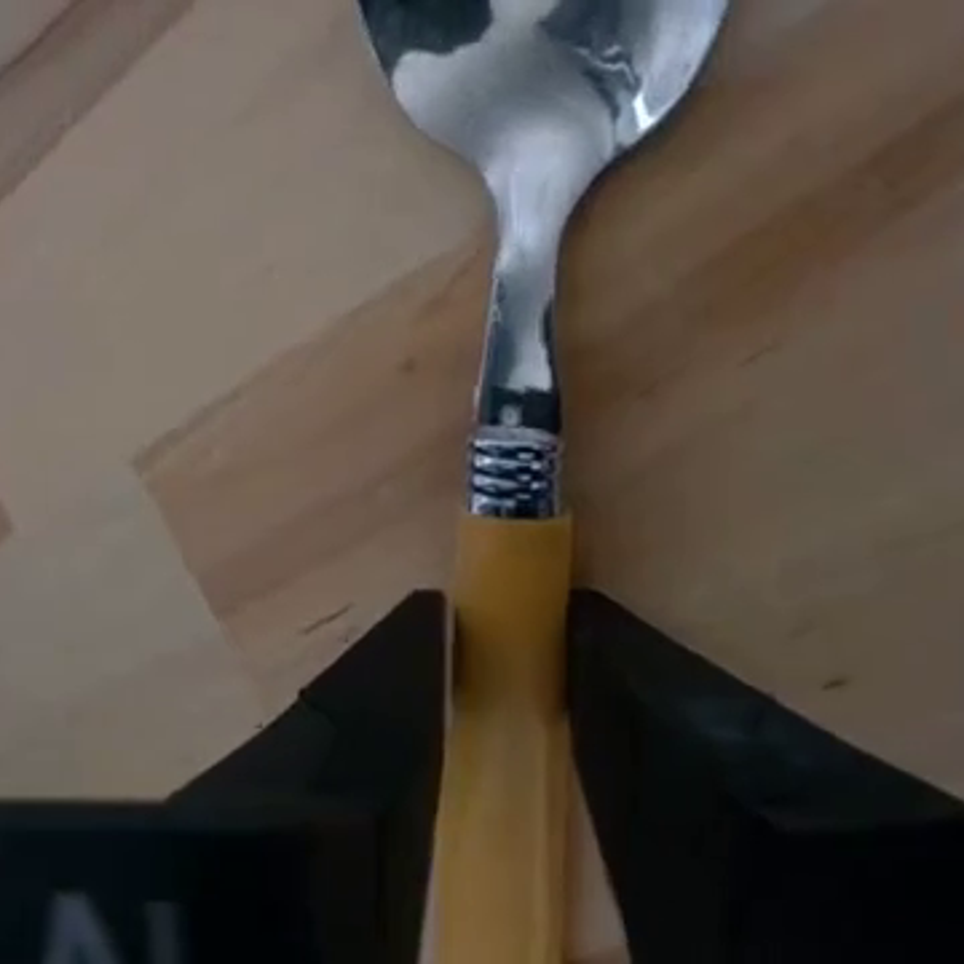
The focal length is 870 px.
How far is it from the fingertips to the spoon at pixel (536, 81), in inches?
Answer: The straight-line distance between the gripper tips and the spoon at pixel (536, 81) is 2.5 in.
